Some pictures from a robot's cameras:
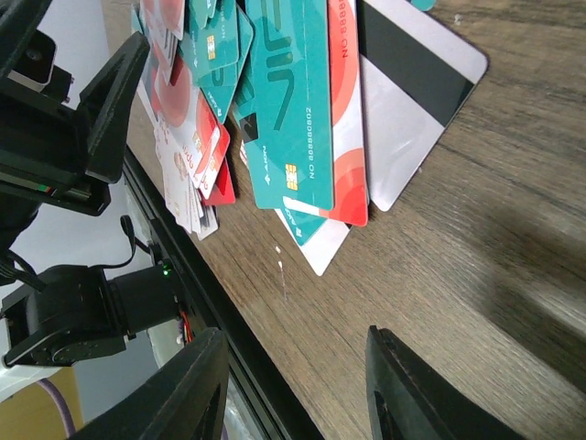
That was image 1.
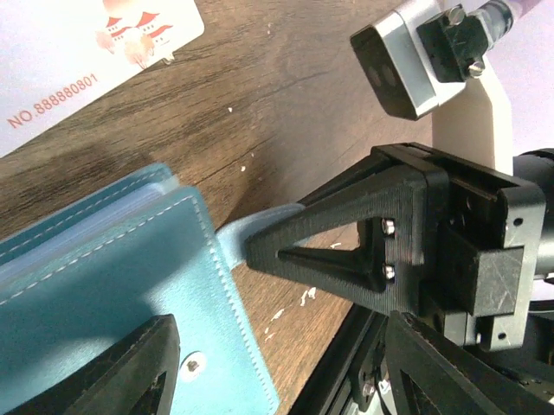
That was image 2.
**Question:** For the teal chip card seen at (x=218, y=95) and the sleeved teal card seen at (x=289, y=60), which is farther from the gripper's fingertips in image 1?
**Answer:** teal chip card

